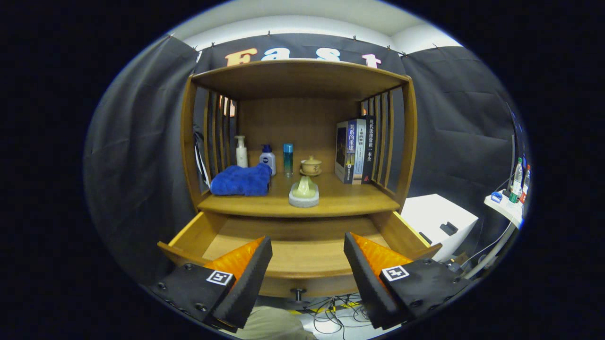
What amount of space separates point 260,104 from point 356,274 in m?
0.691

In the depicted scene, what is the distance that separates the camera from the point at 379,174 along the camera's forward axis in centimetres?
47.9

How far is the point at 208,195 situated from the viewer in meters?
0.376

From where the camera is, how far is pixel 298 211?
1.125 feet

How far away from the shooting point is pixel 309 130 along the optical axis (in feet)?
2.039

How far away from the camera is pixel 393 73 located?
242 millimetres

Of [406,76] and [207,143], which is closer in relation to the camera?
[406,76]

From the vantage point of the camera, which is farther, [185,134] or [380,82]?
[380,82]

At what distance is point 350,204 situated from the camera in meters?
0.371

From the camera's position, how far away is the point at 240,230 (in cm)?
40.5

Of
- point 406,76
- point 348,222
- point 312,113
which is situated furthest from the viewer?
point 312,113

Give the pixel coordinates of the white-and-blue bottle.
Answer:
[267, 159]

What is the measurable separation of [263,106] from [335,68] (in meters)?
0.406

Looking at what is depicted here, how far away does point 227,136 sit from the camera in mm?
496

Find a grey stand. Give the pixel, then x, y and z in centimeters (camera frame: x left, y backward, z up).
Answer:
(304, 203), at (0.8, -35.6, -7.2)

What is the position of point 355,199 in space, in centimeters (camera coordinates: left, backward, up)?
(-12.7, -39.9, -7.1)

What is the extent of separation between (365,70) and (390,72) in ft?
0.218

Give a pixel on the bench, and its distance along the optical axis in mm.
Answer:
(340, 201), 389 mm

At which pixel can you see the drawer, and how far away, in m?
[302,255], 0.332 m

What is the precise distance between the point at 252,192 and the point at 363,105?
0.583 meters

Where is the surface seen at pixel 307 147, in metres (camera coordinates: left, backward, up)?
(0.002, -0.643, 0.143)
